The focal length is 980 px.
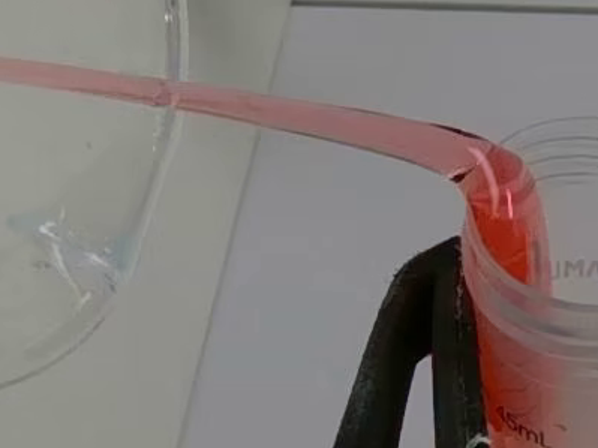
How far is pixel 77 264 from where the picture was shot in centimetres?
31.2

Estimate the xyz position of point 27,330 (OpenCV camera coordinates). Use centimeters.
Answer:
(-7.3, 3.0, 29.2)

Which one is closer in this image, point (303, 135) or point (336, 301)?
point (336, 301)

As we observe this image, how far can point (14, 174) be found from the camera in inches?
11.27

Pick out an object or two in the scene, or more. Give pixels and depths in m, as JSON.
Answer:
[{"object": "tube", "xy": [591, 417], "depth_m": 0.095}]

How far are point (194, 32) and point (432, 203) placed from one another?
0.353ft

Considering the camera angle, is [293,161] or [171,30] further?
[293,161]

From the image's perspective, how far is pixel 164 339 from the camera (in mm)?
362

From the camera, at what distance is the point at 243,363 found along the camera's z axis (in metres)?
0.383

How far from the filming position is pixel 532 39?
408 millimetres

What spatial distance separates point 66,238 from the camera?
1.007 feet

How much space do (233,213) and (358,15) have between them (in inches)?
4.20

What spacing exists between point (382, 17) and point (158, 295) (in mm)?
164

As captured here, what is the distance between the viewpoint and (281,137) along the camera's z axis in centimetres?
42.5

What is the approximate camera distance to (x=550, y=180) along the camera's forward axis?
0.108 meters

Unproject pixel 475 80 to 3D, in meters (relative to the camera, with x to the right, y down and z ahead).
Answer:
(0.074, -0.060, 0.407)

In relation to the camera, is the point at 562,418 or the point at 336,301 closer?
the point at 562,418

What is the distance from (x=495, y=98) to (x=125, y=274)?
0.165 metres
